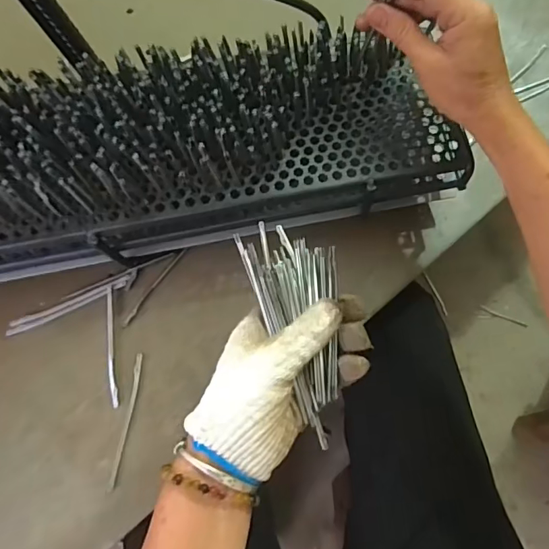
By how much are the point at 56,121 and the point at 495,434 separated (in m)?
0.902

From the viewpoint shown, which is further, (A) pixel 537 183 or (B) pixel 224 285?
(B) pixel 224 285

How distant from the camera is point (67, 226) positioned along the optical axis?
1.356 feet

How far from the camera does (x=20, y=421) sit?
45.7 cm

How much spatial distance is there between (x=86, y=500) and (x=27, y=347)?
139 millimetres

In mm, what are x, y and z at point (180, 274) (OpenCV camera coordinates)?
(-81, -4, 468)

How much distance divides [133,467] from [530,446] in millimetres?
758

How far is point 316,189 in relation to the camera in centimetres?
38.1

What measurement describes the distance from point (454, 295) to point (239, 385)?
0.759m

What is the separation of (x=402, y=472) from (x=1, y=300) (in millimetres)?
397

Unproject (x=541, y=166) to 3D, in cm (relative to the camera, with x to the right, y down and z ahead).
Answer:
(18.2, -7.3, 29.7)

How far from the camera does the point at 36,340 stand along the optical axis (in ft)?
1.545

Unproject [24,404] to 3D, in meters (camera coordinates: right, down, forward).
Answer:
(-0.203, 0.105, 0.460)

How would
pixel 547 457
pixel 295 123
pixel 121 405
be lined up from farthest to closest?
pixel 547 457 → pixel 121 405 → pixel 295 123

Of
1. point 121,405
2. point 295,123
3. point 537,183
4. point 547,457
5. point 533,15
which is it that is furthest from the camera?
point 547,457

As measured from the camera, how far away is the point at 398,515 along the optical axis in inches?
17.46

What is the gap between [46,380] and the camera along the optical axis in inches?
18.21

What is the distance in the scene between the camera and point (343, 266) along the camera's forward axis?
45.2cm

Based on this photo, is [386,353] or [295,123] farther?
[386,353]

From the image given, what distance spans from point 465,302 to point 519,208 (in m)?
0.682

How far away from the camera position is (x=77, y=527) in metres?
0.427

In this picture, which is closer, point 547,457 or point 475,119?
point 475,119

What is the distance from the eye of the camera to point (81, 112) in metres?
0.374
